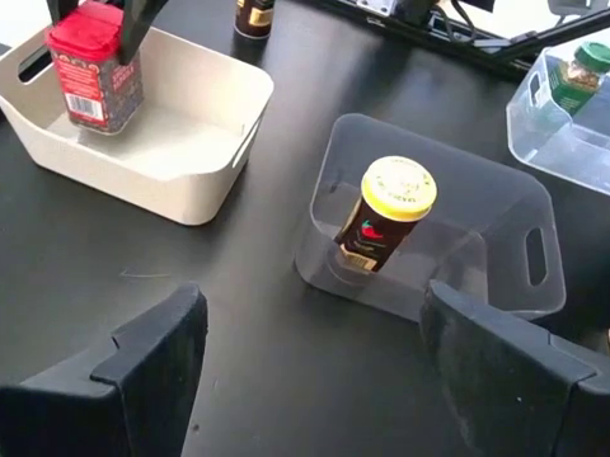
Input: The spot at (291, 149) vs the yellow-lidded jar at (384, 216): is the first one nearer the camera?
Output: No
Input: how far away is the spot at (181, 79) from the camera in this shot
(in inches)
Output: Measured from the camera, the spot at (181, 79) is 15.4 in away.
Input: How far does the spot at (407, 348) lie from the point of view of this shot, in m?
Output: The distance from the camera to the spot at (407, 348) is 0.347 m.
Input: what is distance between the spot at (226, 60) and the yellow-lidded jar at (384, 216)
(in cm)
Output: The segment joining the spot at (226, 60) and the yellow-lidded jar at (384, 216) has a length of 20.6 cm.
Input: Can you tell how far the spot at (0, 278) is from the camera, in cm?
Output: The range from the camera to the spot at (0, 278) is 28.9 cm.
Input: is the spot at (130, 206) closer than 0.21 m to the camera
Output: No
